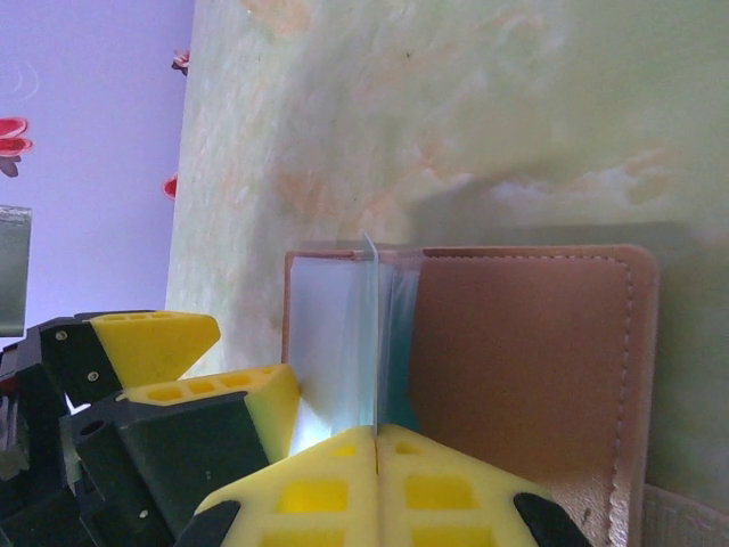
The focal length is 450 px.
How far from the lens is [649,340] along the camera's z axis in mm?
76

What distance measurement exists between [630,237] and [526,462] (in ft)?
0.163

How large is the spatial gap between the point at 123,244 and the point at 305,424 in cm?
53.7

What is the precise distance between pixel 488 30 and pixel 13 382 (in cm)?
20.0

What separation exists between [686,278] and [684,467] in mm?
32

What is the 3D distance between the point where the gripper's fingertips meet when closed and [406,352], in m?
0.037

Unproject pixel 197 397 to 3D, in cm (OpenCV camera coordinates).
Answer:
(-5.4, 3.9, 13.9)

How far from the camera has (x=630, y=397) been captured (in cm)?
7.7

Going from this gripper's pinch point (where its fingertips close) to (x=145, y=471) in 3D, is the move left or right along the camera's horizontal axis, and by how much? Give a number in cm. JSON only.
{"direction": "left", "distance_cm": 6.5}

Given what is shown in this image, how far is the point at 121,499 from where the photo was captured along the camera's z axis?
0.125 meters

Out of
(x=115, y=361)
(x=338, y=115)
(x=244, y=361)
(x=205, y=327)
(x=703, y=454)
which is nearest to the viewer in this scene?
(x=703, y=454)

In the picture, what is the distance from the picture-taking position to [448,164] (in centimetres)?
12.9

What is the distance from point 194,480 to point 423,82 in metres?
0.143

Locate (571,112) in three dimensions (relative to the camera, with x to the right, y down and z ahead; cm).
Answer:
(4.4, -3.5, 9.6)

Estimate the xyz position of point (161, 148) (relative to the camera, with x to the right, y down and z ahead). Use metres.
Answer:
(-0.289, -0.176, 0.618)

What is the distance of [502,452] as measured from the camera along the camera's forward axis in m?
0.097

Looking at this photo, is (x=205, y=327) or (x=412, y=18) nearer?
(x=412, y=18)

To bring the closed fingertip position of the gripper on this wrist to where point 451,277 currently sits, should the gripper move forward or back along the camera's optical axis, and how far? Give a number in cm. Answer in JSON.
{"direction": "forward", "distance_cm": 2.1}

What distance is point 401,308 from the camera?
125 millimetres

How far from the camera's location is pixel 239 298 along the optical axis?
11.48 inches

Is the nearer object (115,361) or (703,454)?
(703,454)

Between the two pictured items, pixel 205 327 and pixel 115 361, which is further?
pixel 205 327

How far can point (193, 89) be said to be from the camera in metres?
0.507

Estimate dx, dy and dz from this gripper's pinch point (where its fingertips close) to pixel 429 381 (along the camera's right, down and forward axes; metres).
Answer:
(0.015, -0.008, 0.025)

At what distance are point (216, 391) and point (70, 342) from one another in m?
0.119

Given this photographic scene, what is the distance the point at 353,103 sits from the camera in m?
0.179

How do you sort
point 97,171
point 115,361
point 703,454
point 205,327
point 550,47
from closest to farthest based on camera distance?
point 703,454, point 550,47, point 115,361, point 205,327, point 97,171
